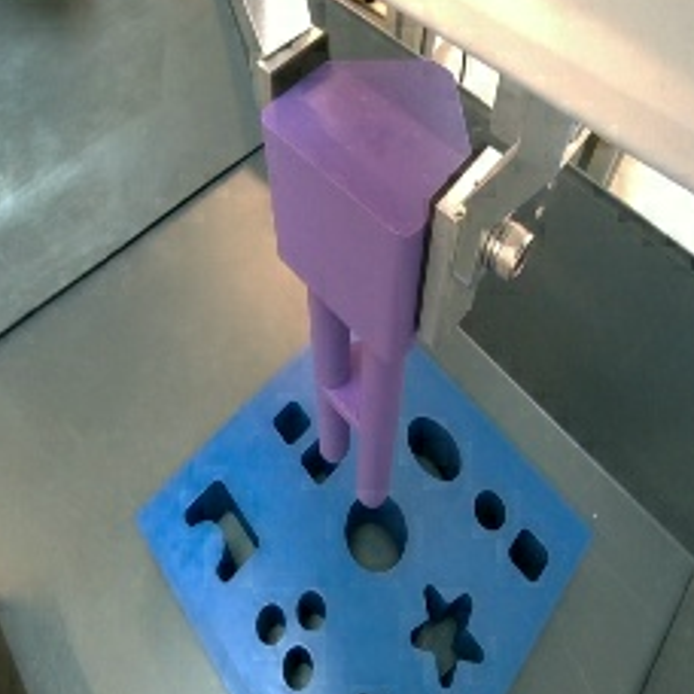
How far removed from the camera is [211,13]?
498 mm

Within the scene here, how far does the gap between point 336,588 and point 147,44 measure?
0.43 meters

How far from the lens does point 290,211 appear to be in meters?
0.14

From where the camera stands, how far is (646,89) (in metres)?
0.07

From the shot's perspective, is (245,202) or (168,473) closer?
(168,473)

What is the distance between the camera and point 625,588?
0.36 meters

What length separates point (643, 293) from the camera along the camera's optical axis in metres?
0.32

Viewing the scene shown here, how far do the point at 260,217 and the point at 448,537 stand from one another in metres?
0.33

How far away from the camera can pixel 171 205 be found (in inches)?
20.46

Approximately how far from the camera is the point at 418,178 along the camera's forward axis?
0.12 m

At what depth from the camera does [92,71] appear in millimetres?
453

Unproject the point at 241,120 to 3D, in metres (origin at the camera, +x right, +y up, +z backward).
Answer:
(-0.125, 0.203, -0.561)

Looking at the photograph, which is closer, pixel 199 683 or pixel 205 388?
pixel 199 683

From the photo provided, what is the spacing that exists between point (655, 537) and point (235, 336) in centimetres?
38.2

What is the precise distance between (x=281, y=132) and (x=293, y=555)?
244mm

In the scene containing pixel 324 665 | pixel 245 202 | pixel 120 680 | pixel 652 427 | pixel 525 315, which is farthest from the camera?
pixel 245 202

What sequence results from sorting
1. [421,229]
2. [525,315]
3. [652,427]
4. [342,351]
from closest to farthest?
[421,229] → [342,351] → [652,427] → [525,315]

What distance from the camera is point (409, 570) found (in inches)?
12.46

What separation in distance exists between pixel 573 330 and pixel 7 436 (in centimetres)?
47.5

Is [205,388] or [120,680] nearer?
[120,680]

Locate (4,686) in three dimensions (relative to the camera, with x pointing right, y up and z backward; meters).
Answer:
(-0.219, -0.163, -0.299)

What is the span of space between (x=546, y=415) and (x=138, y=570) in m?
0.35

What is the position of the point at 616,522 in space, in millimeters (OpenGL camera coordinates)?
(219, -107, -387)
